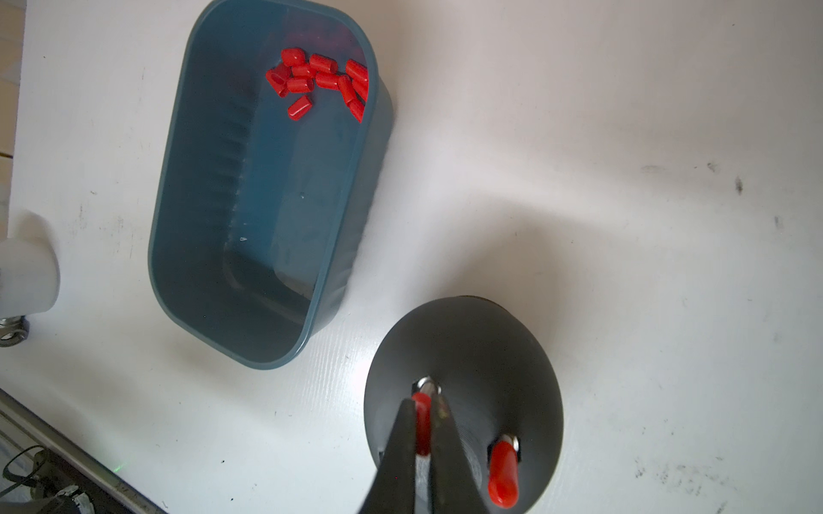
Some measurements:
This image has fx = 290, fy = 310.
From the end effector fingertips to the blue tray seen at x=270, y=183 it is 27.0 cm.
